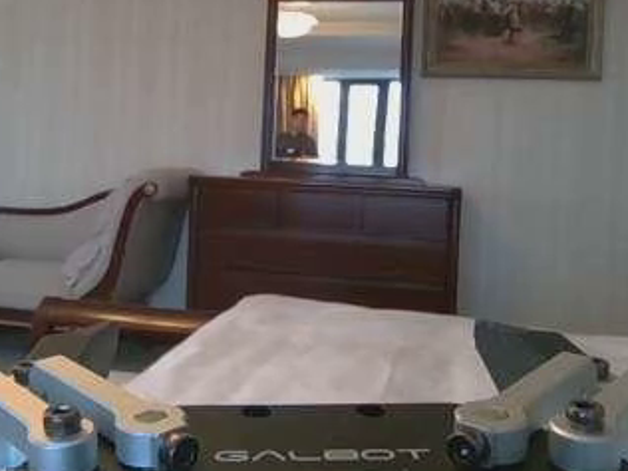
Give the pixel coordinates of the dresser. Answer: (322, 239)
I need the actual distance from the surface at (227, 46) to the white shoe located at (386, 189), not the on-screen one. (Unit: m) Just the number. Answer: can't see any white shoe
